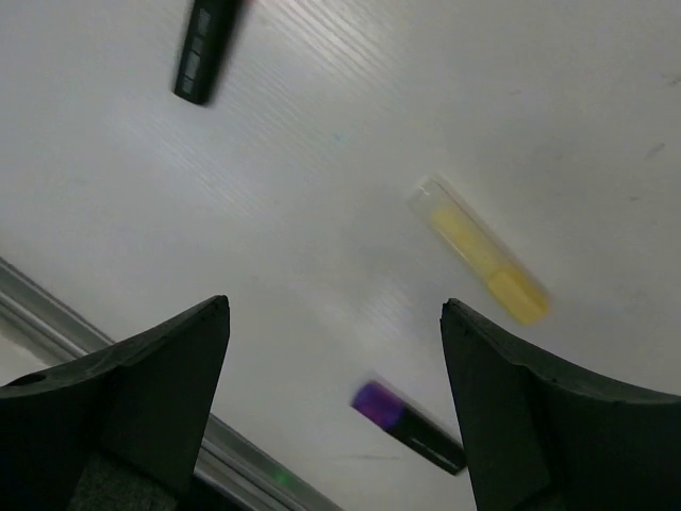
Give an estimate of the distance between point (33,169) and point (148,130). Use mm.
Somewhere around 104 millimetres.
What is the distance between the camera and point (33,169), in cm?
I'd say 30.5 centimetres.
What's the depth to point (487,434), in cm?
Depth: 9.8 centimetres.
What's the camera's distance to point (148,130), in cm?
Approximately 28.0 centimetres.
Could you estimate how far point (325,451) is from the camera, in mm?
It's 359 millimetres away.
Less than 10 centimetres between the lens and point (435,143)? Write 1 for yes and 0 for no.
0
